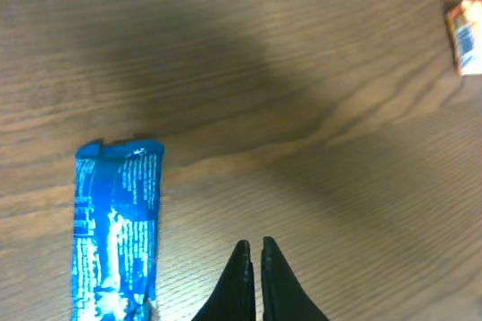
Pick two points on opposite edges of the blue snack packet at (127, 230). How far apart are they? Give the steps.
True span: about 5.1 cm
Endpoints: (74, 229), (157, 232)
Span in the image = sqrt((157 - 74)^2 + (232 - 229)^2) = 83 px
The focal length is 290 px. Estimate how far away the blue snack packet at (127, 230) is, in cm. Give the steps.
Distance = focal length * true span / span in the image = 290 * 5.1 / 83 = 17.8 cm
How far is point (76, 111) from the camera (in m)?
0.211
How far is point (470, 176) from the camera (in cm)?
29.4
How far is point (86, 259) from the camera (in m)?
0.182
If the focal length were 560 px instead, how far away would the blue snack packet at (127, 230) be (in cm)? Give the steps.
Distance = focal length * true span / span in the image = 560 * 5.1 / 83 = 34.4 cm
